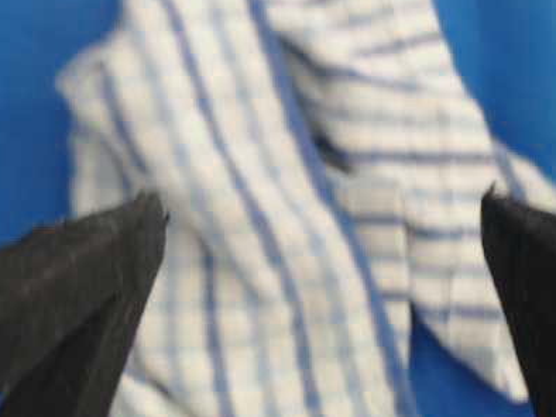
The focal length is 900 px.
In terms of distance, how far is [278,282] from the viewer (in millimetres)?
287

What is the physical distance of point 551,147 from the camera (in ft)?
1.113

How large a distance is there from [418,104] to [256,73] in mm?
57

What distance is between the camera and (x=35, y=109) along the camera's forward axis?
33.6cm

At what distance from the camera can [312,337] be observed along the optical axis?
0.960 feet

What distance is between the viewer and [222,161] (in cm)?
28.3

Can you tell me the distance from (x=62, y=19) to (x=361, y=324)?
164mm

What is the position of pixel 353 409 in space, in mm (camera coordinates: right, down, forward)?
(25, 66, 296)

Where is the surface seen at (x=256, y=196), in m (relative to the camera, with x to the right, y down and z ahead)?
(-0.007, -0.004, 0.284)

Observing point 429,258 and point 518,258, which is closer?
point 518,258

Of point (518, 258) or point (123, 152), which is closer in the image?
point (518, 258)

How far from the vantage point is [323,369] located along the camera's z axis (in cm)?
29.4

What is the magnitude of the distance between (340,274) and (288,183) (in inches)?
1.35

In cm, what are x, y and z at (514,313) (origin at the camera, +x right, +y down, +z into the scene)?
(3.9, 1.7, 14.7)

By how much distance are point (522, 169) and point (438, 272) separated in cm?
5.6

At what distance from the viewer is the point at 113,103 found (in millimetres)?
277

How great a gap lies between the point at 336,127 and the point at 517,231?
0.167 m

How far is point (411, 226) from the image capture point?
0.298 meters

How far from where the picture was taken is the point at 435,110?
307mm

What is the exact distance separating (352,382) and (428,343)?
39 millimetres
